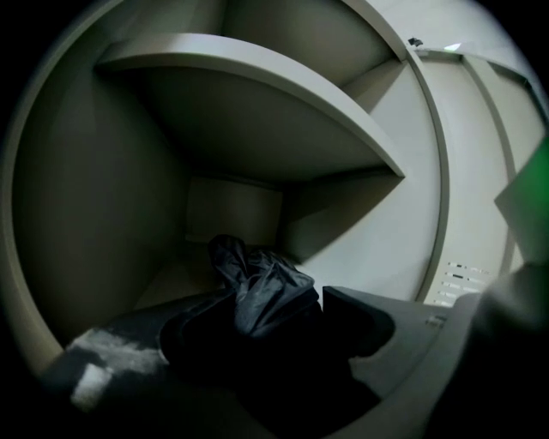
(1) How much deeper does point (268, 189) sit in the image than point (309, 201)? Use inches.
Solution: 3.7
(2) From the camera, how far is point (261, 145)? Use inches.
Solution: 6.7
(3) distance camera point (334, 206)
Use inches.
Solution: 9.1
(4) Looking at this photo, what's the depth of point (220, 213)? Use inches.
Solution: 13.7
(5) Looking at this photo, what's the depth of point (326, 220)? Use inches.
Solution: 9.6
(6) Estimate the camera's range to point (229, 198). Use inches.
Solution: 13.9
(7) Measure point (309, 201) to point (261, 145), straight line. Use inches.
Solution: 6.9
